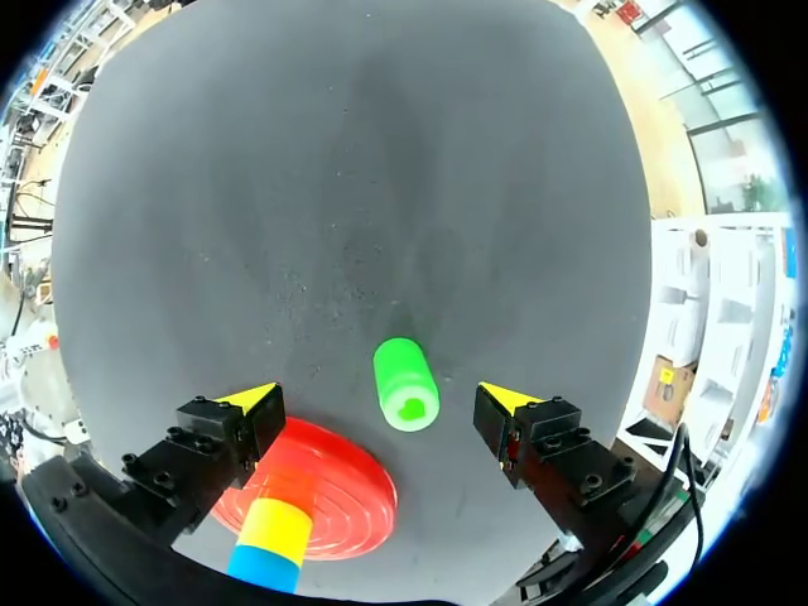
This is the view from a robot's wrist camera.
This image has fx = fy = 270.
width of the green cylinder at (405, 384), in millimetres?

23 mm

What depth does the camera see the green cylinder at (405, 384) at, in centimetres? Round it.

10 cm

